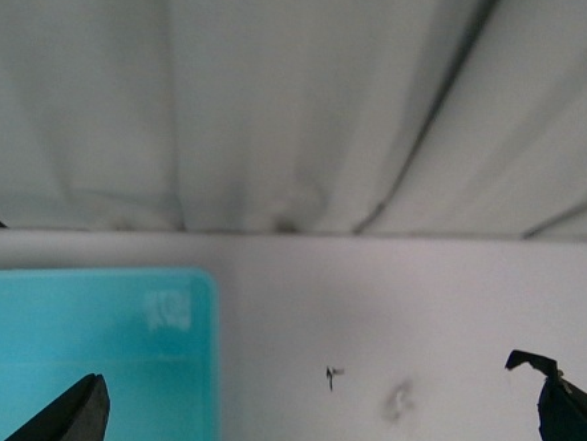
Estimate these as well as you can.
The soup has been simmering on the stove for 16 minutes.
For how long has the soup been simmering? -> For 16 minutes.
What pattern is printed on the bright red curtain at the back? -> The curtain is grey, not red.
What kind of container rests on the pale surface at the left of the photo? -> Bin
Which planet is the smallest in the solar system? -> Mercury is the smallest planet in the solar system.
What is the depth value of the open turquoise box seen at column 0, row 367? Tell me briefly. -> Its depth is about 0.317 metres.
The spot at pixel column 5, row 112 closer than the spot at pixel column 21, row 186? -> Yes.
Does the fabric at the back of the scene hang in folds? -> Yes, the fabric at the back hangs in visible folds.
